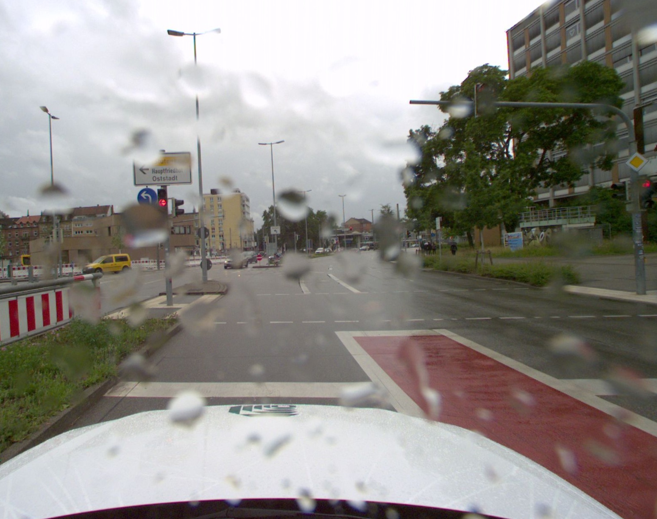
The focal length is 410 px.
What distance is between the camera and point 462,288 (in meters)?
16.0

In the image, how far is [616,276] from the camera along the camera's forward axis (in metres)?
17.4

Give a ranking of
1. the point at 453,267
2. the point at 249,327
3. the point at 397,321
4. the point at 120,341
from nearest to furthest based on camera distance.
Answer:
the point at 120,341 < the point at 249,327 < the point at 397,321 < the point at 453,267

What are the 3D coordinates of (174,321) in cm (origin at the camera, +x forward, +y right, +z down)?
(830, -330, 130)

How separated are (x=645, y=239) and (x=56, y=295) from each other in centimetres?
4084

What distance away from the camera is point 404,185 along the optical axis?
57.6m

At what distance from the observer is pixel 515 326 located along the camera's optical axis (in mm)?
8475

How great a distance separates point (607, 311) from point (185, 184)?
35.9 ft

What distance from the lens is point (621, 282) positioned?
50.8 ft

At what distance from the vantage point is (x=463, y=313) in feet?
32.9

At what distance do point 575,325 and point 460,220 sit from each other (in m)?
14.4

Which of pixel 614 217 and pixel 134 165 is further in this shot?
pixel 614 217

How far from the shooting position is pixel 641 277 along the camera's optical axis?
662 inches

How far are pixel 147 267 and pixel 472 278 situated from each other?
36770 mm

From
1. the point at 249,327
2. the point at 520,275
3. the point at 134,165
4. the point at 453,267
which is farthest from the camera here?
the point at 453,267

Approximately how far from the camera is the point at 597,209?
42665mm

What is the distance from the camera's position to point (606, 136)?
155 feet

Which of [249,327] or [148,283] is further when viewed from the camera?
[148,283]

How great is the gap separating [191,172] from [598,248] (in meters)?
29.6

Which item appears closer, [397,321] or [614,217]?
[397,321]

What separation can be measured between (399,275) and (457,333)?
53.9ft

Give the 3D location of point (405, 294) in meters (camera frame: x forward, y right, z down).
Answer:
(14.36, 2.40, 1.14)

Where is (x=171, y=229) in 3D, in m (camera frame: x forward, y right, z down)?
(59.72, -24.38, -4.52)
